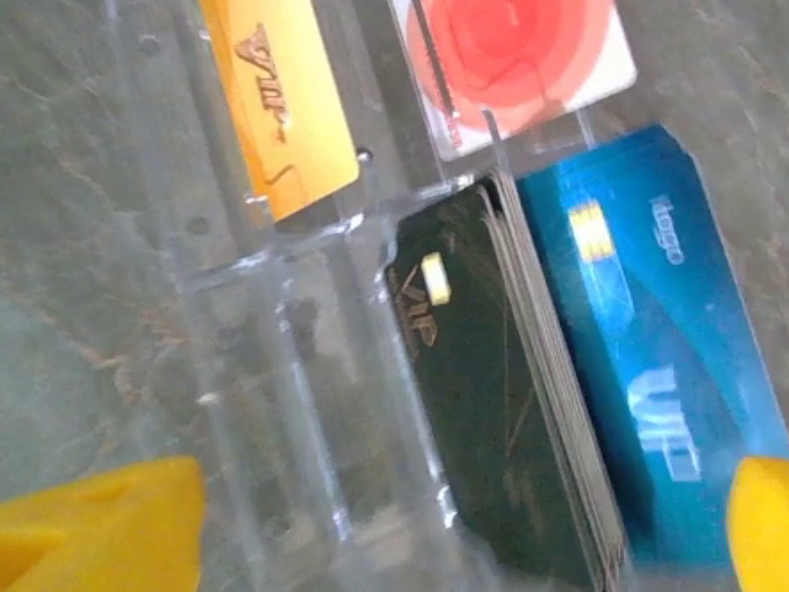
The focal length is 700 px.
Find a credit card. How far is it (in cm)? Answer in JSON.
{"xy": [269, 47], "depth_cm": 18.5}
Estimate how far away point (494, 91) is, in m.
0.166
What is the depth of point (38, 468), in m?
0.202
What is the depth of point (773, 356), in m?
0.277
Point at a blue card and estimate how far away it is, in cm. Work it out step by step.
Pixel: (624, 230)
Endpoints: (601, 146), (728, 550)
Apparent size = √((728 − 601)² + (550 − 146)²) = 423 px
Real size ≈ 8.5 cm
Depth = focal length × real size ÷ apparent size = 700 × 8.5 ÷ 423 = 14.1 cm
